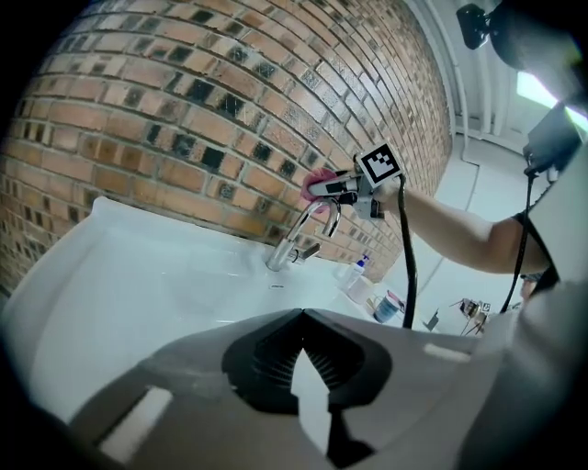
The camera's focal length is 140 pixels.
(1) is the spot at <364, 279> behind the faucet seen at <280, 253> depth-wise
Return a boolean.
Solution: True
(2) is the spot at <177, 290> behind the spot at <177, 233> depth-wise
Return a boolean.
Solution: False
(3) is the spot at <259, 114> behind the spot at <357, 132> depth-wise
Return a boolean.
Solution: False
